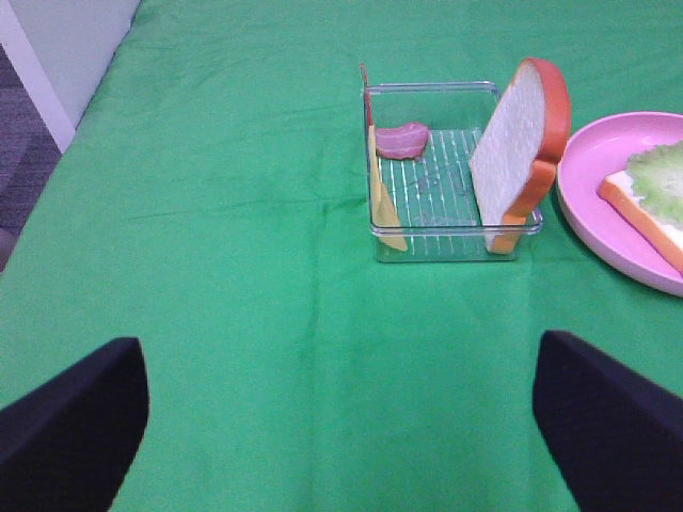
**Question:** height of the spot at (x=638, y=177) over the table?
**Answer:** 30 millimetres

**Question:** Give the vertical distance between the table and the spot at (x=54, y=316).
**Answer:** 0 millimetres

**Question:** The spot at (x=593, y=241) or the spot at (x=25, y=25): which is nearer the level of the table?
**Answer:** the spot at (x=593, y=241)

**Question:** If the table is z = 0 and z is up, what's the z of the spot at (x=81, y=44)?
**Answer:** 40 millimetres

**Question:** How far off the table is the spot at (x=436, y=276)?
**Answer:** 0 millimetres

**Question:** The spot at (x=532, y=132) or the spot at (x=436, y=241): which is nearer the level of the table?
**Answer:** the spot at (x=436, y=241)

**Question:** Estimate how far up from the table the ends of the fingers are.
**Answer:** 245 millimetres

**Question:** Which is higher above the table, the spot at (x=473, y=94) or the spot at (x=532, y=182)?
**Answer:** the spot at (x=532, y=182)

